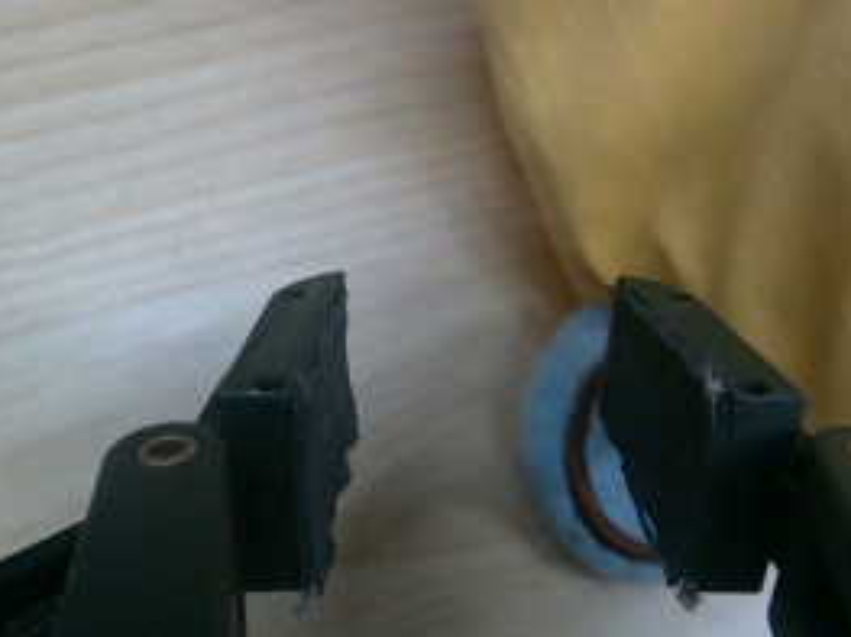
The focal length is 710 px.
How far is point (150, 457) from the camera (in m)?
0.071
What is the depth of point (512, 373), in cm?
14.4
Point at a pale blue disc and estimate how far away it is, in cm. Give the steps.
Location: (561, 470)
Edge pixels: (556, 336), (606, 576)
Apparent span = sqrt((606 - 556)**2 + (576 - 336)**2) = 245 px
True span ~ 4.7 cm
Depth = focal length * true span / apparent span = 710 * 4.7 / 245 = 13.6 cm
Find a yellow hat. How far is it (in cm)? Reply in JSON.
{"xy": [826, 166], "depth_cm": 11.3}
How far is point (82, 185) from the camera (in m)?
0.154
